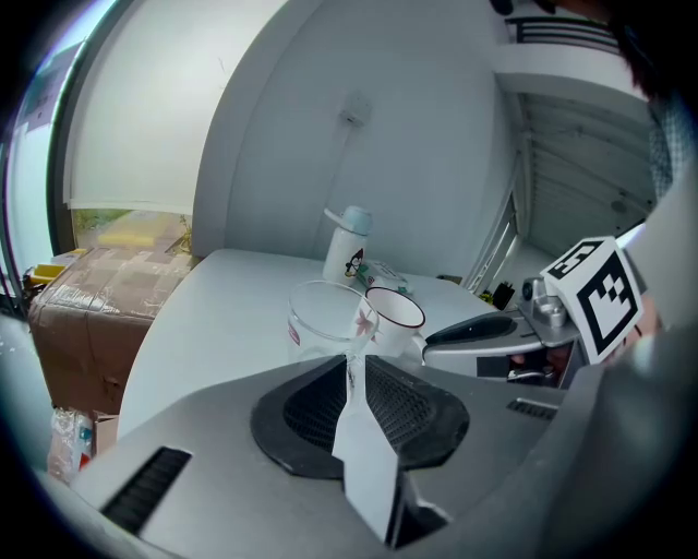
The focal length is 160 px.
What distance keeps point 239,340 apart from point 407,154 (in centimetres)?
76.4

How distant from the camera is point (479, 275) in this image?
6.064 ft

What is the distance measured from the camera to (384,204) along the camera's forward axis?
0.61 meters

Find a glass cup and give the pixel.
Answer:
(322, 320)

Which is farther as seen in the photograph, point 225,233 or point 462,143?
point 462,143

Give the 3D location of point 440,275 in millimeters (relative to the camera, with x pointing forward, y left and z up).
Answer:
(1202, -687, 19)

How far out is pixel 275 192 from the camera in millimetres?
408

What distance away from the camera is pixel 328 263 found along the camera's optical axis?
37.0 cm

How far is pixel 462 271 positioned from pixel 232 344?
6.077 feet

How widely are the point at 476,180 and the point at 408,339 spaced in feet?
4.21

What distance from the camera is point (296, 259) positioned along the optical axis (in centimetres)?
45.0

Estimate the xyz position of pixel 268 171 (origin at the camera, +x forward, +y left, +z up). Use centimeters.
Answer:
(37.1, 22.6, 28.7)

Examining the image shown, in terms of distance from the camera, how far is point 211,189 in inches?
11.98

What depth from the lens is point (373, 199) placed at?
0.58m

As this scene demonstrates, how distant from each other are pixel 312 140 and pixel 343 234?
1.040 ft

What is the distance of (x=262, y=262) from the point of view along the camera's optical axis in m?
0.37

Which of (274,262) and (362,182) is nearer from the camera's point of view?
(274,262)

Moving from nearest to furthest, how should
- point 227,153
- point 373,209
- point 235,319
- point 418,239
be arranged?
point 235,319, point 227,153, point 373,209, point 418,239
